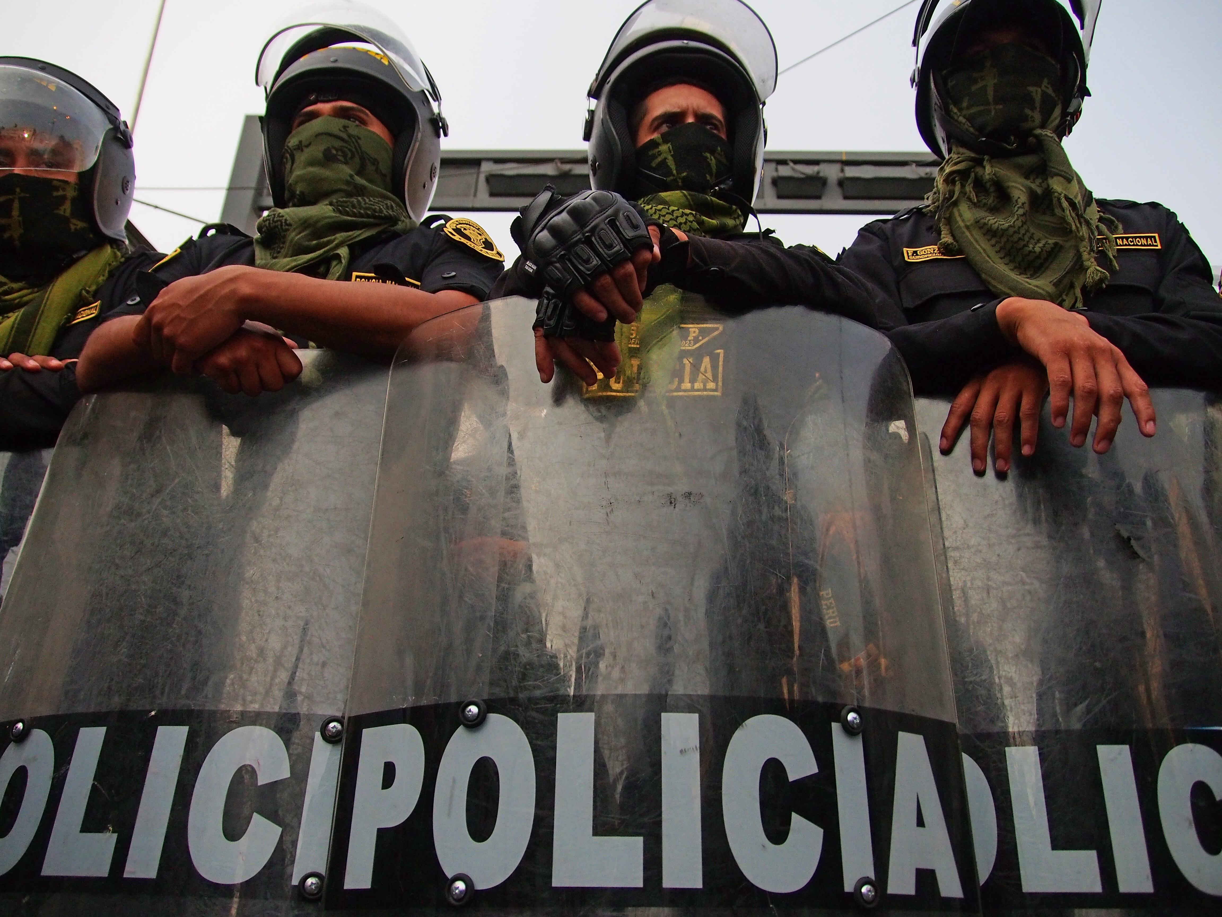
<question>Need depth of the green keffiyeh scarf @ (1019, 188) from the camera. I need it in m. Answer in a sentence.</question>
<answer>The camera sees the green keffiyeh scarf @ (1019, 188) at a depth of 2.17 m.</answer>
<question>Of the two, the black face mask @ (683, 161) and the black fingerless glove @ (575, 253), which one is farther back? Answer in a sentence.</question>
<answer>For the black face mask @ (683, 161) versus the black fingerless glove @ (575, 253), the deeper object is the black face mask.</answer>
